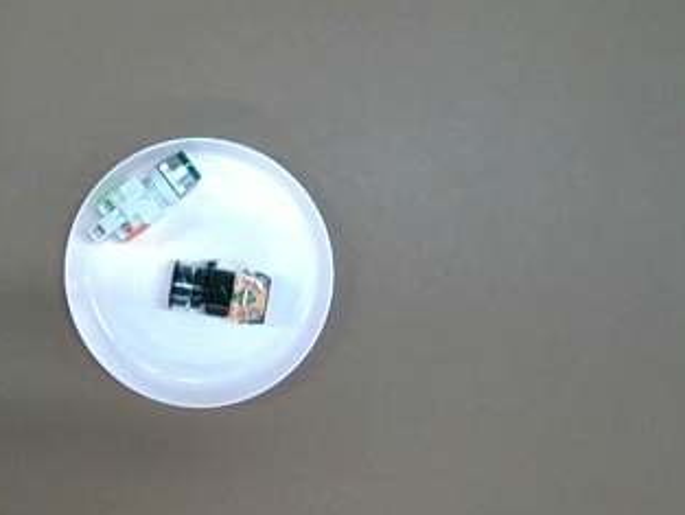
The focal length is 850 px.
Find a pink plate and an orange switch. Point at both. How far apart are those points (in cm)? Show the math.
Pink plate: pixel (200, 360), depth ≈ 60.3 cm
Orange switch: pixel (219, 292), depth ≈ 57.9 cm
Gap in the image plane ≈ 4.9 cm
Depth gap = 60.3 − 57.9 = 2.4 cm
Total distance = √(gap in the image plane² + depth gap²) = √(4.9² + 2.4²) = 5.5 cm
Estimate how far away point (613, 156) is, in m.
0.589
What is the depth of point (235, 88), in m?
0.578
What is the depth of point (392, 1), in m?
0.571
